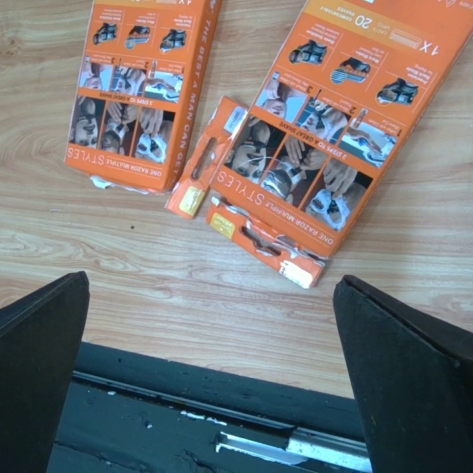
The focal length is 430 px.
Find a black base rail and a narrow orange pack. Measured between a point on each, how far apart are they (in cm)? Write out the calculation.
Black base rail: at (190, 404), depth ≈ 35.6 cm
Narrow orange pack: at (205, 157), depth ≈ 32.9 cm
Offset across the image ≈ 20.3 cm
Depth offset = 35.6 − 32.9 = 2.7 cm
Distance = √(offset across the image² + depth offset²) = √(20.3² + 2.7²) = 20.5 cm
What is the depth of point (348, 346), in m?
0.14
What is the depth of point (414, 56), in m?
0.25
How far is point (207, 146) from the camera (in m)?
0.33
